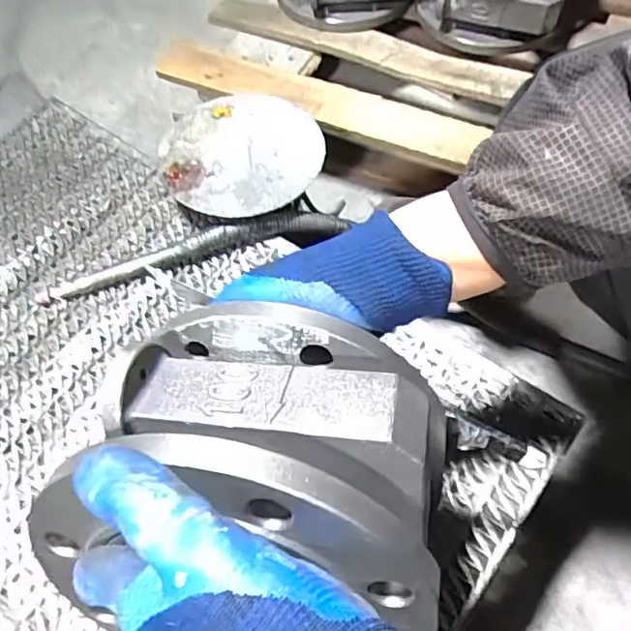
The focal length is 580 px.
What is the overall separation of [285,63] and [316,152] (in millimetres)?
337

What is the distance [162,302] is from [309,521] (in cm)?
37.2

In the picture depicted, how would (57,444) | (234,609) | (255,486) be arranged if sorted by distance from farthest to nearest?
1. (57,444)
2. (255,486)
3. (234,609)

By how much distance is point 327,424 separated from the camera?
0.855 feet

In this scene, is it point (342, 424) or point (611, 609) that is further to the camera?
point (611, 609)

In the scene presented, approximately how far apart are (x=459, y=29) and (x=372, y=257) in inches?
24.67

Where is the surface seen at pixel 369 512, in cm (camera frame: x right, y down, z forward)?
(2.2, 8.1, 24.0)

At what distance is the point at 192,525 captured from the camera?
200 millimetres

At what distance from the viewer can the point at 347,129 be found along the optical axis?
2.488ft

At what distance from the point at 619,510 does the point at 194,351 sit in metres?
0.517

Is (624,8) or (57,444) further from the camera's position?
(624,8)

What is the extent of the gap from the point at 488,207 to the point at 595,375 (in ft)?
1.683

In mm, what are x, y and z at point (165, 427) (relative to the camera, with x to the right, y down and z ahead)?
(-71, 53, 274)

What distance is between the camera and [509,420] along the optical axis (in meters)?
0.482

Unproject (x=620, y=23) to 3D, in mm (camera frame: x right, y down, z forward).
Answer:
(442, -423, 846)

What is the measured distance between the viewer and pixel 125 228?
611mm

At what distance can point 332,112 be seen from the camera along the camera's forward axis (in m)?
0.756

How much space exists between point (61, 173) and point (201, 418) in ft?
1.605

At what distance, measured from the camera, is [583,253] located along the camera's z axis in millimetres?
293

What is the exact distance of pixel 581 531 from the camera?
61.7 cm

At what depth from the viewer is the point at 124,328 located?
0.555m

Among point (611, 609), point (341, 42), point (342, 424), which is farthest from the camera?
point (341, 42)

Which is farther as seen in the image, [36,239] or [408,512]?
[36,239]
